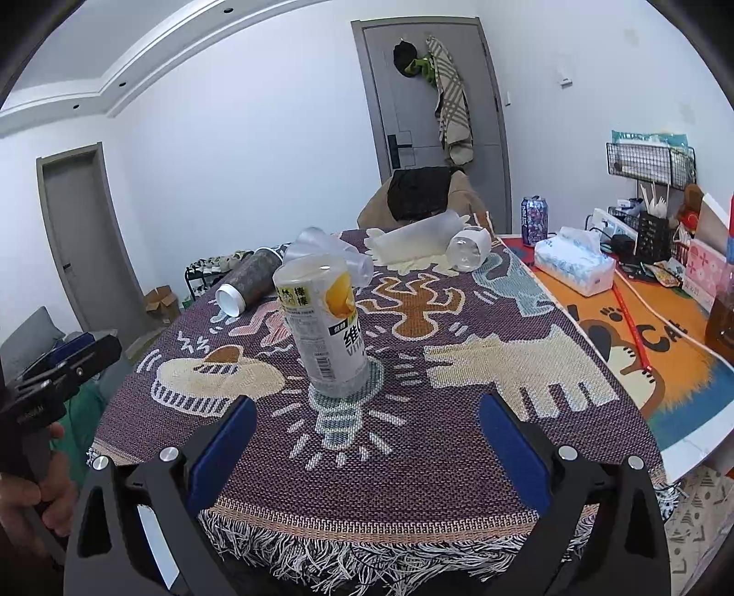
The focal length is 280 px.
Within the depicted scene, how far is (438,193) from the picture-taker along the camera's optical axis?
1.031 metres

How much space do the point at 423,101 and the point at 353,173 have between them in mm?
714

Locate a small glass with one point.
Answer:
[468, 248]

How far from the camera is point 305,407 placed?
27.3 cm

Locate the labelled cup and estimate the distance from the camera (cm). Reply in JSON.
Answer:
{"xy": [328, 330], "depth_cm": 23.1}

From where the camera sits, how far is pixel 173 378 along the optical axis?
0.335 metres

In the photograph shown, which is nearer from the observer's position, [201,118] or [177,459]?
[177,459]

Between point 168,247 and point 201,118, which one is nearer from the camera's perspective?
point 201,118

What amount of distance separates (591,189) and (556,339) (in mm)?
1020

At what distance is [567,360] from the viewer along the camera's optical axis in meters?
0.248

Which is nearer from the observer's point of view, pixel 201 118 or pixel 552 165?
pixel 552 165

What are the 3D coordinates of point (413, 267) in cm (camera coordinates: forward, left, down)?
(54.1, -9.0, -9.2)

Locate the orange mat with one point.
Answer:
[647, 339]

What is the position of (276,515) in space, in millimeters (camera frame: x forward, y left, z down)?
(170, 70, 156)

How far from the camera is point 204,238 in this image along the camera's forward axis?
2.032m

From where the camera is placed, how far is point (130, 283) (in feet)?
6.805

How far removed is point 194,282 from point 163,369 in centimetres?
213.6

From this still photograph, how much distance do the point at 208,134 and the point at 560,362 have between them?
242.1 cm

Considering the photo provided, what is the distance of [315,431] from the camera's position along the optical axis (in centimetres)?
24.5

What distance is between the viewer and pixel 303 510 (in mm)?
175

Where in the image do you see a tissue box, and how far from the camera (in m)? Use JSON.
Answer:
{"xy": [574, 266], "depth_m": 0.362}

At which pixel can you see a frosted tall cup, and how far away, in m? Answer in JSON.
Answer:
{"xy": [420, 239], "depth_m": 0.572}

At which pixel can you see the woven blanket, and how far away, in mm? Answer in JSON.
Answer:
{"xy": [459, 440], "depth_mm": 210}
